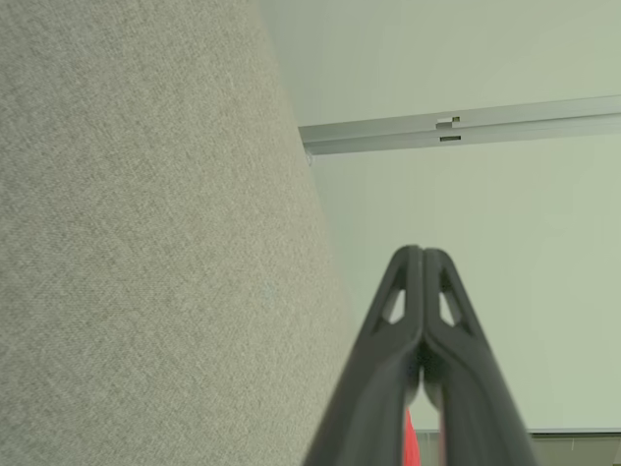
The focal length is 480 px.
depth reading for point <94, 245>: 7.9 inches.
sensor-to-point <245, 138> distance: 12.4 inches.
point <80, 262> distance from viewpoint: 7.6 inches.
